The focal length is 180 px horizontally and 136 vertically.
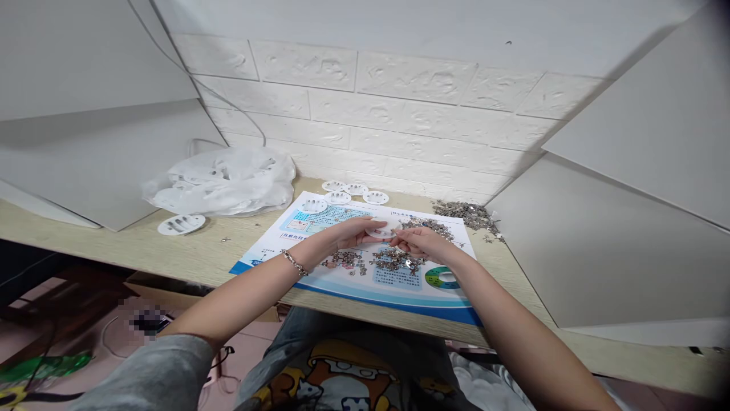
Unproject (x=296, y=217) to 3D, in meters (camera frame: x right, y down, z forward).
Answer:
(-0.140, 0.032, 0.411)

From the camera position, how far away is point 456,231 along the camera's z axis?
0.428 m

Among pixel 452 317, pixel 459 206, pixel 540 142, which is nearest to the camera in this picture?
pixel 452 317

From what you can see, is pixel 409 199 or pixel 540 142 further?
pixel 409 199

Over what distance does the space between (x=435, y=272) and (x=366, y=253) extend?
0.433 feet

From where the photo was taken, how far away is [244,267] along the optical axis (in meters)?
0.305

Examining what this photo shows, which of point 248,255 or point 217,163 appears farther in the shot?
point 217,163

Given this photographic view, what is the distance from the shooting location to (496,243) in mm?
415

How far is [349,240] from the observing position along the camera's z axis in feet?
1.020

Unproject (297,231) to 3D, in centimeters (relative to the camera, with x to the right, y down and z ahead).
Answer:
(-12.8, 6.8, 38.0)

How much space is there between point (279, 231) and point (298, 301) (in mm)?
175

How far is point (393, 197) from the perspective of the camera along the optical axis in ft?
1.755

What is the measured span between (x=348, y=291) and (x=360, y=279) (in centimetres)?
3.1

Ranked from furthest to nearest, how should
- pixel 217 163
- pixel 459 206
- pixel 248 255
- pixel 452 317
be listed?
pixel 459 206
pixel 217 163
pixel 248 255
pixel 452 317

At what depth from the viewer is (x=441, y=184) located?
1.644 feet

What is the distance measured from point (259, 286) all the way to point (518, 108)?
1.843ft

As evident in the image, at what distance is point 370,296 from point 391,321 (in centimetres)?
4.9

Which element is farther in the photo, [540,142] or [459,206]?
[459,206]

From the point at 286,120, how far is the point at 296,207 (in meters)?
0.274

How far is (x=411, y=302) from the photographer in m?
0.282

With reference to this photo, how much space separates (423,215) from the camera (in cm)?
46.8

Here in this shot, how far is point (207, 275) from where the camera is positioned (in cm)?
29.5

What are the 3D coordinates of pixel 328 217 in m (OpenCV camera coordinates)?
(-0.071, 0.034, 0.426)
